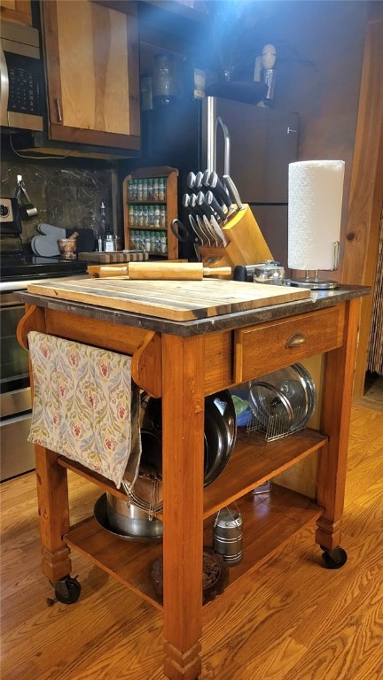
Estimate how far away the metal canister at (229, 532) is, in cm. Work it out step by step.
Endpoints: (228, 507), (228, 564)
Real size ≈ 15.1 cm
Apparent size = 564 - 507 = 57 px
Focal length ≈ 510 px
Depth = focal length · real size / apparent size = 510 · 15.1 / 57 = 135.1 cm
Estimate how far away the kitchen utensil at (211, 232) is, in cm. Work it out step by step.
Endpoints: (203, 215), (218, 245)
Real size ≈ 10.4 cm
Apparent size = √((218 - 203)² + (245 - 215)²) = 34 px
Depth = focal length · real size / apparent size = 510 · 10.4 / 34 = 156.0 cm
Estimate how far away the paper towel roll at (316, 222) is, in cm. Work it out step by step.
Endpoints: (314, 160), (314, 271)
Real size ≈ 30.5 cm
Apparent size = 271 - 160 = 111 px
Depth = focal length · real size / apparent size = 510 · 30.5 / 111 = 140.1 cm
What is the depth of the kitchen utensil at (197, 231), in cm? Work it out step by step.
Endpoints: (188, 214), (207, 244)
Real size ≈ 10.9 cm
Apparent size = √((207 - 188)² + (244 - 214)²) = 36 px
Depth = focal length · real size / apparent size = 510 · 10.9 / 36 = 154.4 cm
